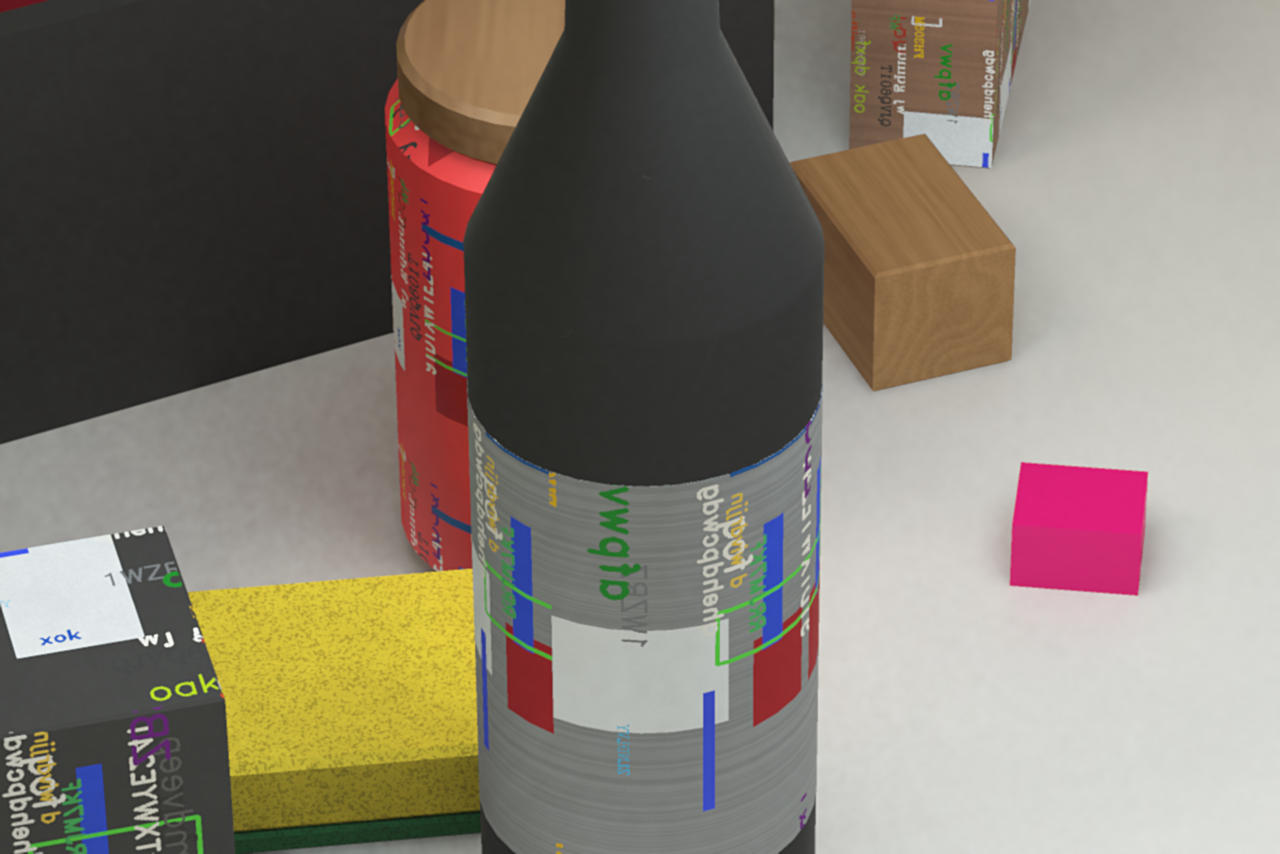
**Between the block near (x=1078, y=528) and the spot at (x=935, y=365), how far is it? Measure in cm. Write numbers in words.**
ten centimetres

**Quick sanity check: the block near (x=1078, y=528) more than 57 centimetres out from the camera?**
yep

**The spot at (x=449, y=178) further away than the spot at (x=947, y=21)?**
nope

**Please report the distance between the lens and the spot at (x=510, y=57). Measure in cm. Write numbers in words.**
one hundred thirty centimetres

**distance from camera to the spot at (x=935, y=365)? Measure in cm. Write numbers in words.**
one hundred forty-four centimetres

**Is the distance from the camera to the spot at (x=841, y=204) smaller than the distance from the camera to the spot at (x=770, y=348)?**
nope

